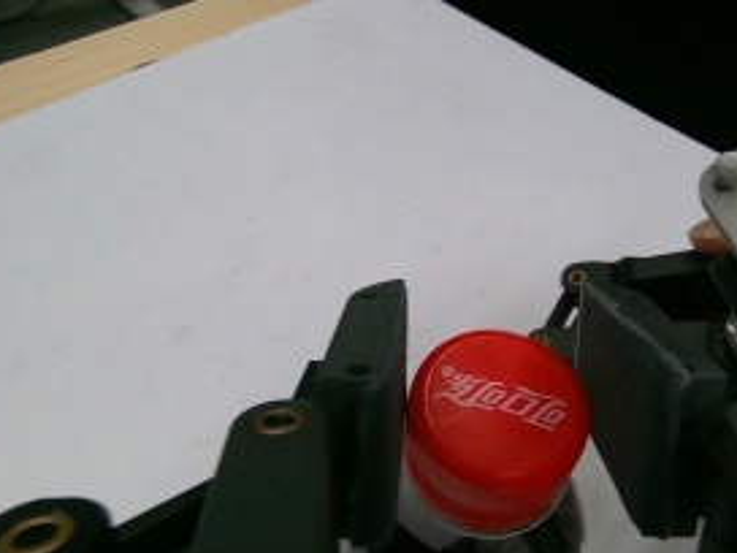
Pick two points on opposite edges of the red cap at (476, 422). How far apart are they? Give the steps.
Physical size ~ 2.7 cm
Edge pixels: (412, 390), (570, 469)
Size in pixels = sqrt((570 - 412)**2 + (469 - 390)**2) = 177 px
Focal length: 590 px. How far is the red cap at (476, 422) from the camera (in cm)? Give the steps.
Distance from the camera = focal length * physical size / size in pixels = 590 * 2.7 / 177 = 9.0 cm
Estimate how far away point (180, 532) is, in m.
0.071
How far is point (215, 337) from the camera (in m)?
0.305
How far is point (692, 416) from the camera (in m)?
0.079
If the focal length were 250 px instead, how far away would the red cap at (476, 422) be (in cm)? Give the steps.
Distance from the camera = focal length * physical size / size in pixels = 250 * 2.7 / 177 = 3.8 cm
